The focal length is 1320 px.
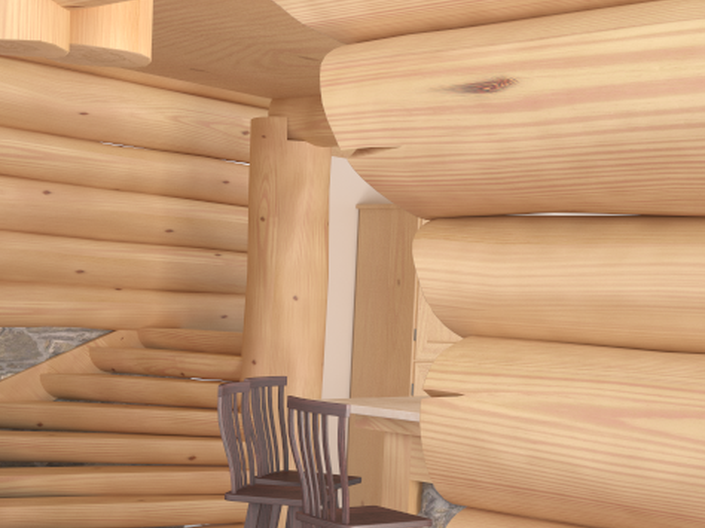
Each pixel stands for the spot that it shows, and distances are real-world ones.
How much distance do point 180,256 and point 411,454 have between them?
454cm

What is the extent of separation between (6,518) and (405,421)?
119 inches

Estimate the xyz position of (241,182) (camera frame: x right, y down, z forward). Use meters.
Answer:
(-0.84, -0.62, 10.27)

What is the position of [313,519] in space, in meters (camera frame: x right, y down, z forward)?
(-0.15, 1.00, 5.15)

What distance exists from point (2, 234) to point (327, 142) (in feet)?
7.30

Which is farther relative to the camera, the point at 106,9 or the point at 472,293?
the point at 106,9

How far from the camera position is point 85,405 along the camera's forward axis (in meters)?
8.92

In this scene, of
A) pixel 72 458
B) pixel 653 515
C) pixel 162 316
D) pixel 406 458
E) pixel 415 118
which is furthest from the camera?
pixel 162 316

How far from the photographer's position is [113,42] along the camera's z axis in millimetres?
5247

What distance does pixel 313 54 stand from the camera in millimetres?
7257

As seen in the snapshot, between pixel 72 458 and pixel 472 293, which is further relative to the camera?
pixel 72 458

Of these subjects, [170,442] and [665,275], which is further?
[170,442]

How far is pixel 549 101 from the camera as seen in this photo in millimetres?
3146

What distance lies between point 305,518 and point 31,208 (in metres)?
4.46

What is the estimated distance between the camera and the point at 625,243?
10.4 ft

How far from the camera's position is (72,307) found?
30.3 ft

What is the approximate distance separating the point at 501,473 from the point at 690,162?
0.90 metres

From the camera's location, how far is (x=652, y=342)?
314cm

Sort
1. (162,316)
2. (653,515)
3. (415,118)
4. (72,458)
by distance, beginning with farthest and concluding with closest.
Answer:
(162,316) → (72,458) → (415,118) → (653,515)

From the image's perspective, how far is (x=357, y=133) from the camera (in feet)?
11.8

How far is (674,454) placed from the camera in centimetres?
288

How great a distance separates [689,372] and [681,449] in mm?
186

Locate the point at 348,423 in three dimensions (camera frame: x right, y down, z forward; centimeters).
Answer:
(-2, 114, 946)
